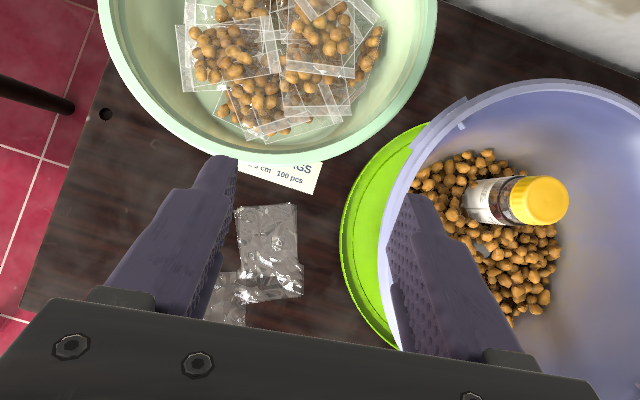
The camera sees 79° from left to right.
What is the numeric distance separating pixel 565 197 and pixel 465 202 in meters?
0.096

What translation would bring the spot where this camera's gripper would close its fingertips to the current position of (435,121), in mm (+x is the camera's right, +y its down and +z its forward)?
(80, -56, 113)

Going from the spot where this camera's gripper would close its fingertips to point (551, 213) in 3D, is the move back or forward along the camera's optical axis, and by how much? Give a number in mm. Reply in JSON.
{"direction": "forward", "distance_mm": 146}

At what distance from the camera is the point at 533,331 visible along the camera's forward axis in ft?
1.201

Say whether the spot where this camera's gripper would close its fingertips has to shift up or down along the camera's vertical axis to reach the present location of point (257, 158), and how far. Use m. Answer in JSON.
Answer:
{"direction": "up", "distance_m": 0.032}

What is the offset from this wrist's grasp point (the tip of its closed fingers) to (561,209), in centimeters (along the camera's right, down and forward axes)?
(18.7, 0.5, 14.7)

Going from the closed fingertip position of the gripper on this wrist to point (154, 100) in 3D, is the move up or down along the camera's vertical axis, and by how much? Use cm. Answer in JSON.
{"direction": "up", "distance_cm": 7.1}

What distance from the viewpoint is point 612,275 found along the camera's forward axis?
34.0cm

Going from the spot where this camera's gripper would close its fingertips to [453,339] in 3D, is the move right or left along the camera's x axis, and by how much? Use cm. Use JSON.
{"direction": "right", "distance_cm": 3.2}

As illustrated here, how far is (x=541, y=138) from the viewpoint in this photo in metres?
0.338

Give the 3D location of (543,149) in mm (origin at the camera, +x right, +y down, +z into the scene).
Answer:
(200, -45, 351)

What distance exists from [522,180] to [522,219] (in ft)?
0.102

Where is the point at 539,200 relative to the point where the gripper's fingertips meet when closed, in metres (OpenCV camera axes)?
(0.169, -0.002, 0.145)

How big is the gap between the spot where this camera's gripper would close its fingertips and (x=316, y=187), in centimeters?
23.8

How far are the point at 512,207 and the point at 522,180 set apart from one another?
0.075 feet

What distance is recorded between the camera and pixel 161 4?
330 mm

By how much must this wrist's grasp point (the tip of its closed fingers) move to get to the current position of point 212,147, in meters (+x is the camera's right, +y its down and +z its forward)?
(-0.073, -0.039, 0.119)

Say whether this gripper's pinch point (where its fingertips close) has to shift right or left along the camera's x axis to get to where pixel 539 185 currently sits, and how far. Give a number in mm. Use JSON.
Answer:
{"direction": "right", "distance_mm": 169}

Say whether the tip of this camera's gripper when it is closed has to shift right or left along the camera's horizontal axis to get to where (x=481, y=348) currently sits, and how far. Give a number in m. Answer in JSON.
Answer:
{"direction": "right", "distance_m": 0.037}

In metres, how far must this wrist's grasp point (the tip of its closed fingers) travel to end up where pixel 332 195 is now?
0.240
